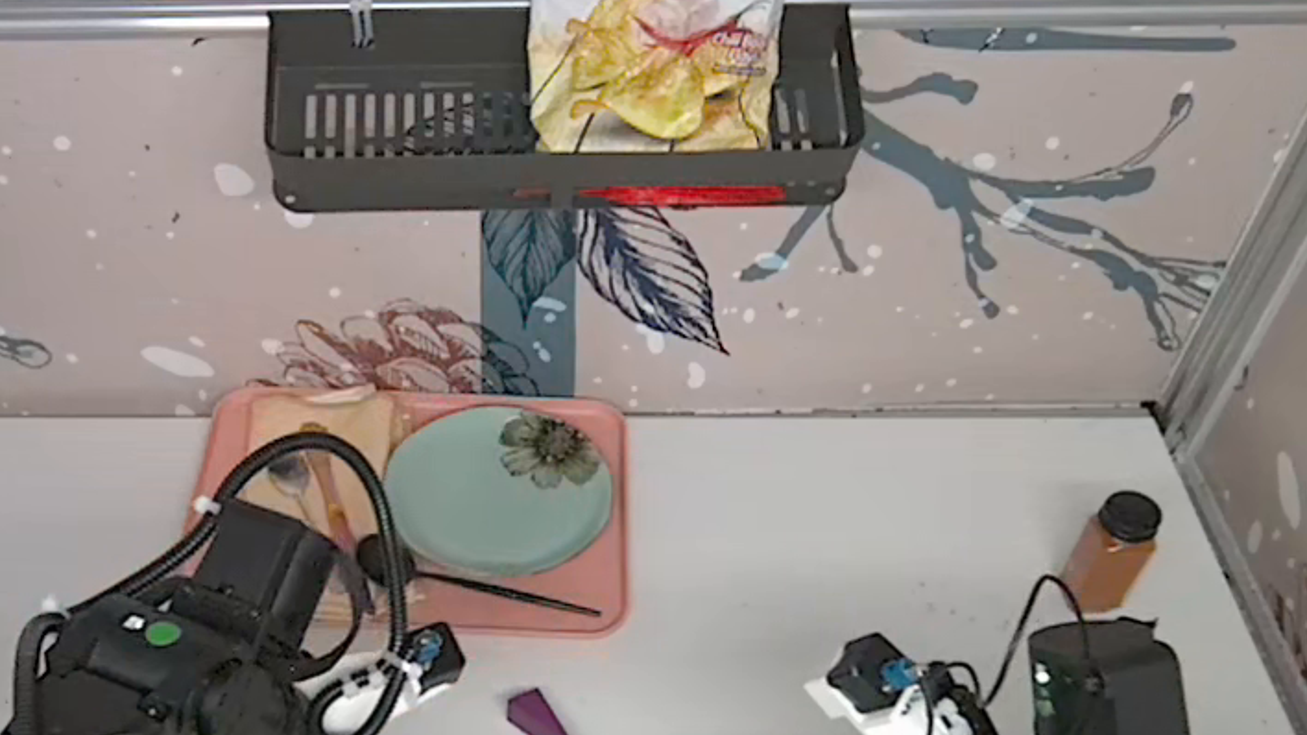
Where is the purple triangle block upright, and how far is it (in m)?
(528, 710), 1.007 m
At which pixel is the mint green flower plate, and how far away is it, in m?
(499, 490), 1.165 m
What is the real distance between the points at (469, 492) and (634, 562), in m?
0.158
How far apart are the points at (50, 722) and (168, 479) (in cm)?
67.5
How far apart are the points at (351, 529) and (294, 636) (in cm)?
46.4
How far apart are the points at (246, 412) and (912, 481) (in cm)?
59.6
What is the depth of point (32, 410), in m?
1.267
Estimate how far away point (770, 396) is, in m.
1.257
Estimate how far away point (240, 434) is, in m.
1.214
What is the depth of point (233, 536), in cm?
66.5
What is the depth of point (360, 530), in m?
1.136
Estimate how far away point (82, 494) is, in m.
1.192
